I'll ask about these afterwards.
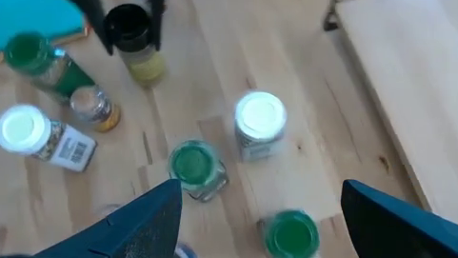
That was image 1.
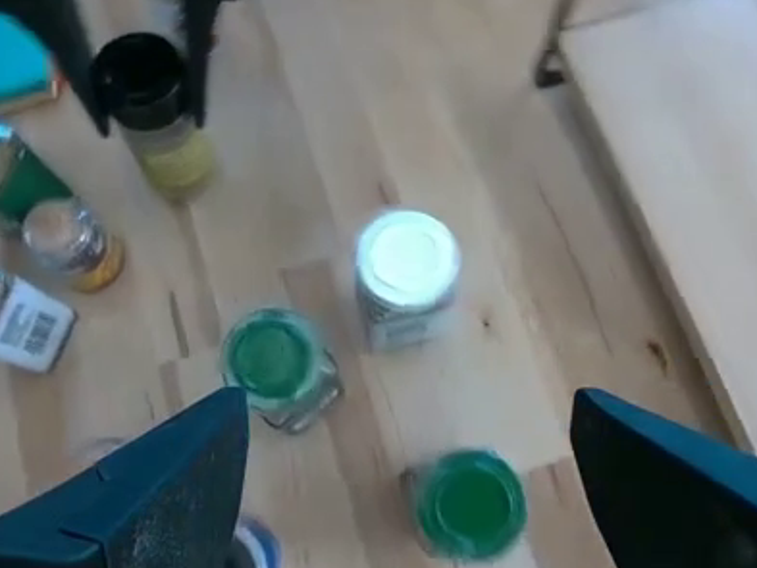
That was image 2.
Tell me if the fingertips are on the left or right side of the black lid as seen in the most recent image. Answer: right
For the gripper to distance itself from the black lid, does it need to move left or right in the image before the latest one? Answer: right
